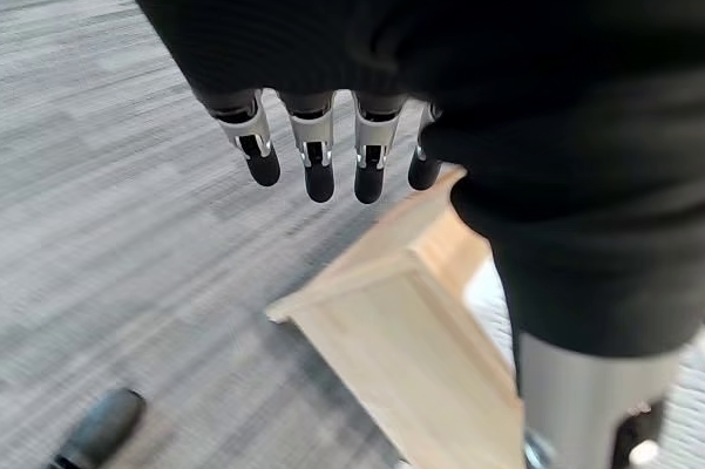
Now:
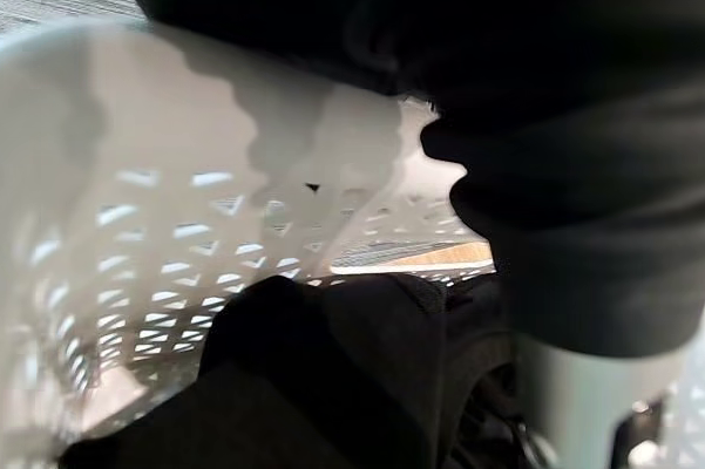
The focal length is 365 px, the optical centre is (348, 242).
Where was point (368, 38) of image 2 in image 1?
on the gripper
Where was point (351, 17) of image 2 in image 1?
on the gripper
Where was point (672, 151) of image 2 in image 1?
on the gripper
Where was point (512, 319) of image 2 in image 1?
on the gripper
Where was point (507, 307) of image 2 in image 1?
on the gripper
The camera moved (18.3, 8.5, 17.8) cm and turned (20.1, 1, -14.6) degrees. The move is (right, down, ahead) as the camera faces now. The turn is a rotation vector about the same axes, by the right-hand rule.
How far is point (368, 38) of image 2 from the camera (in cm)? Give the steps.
Same point in image 1: it moves with the camera, so can't triangulate
Depth ≈ 6.1 cm
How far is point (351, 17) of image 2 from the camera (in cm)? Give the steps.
Same point in image 1: it moves with the camera, so can't triangulate
Depth ≈ 6.0 cm
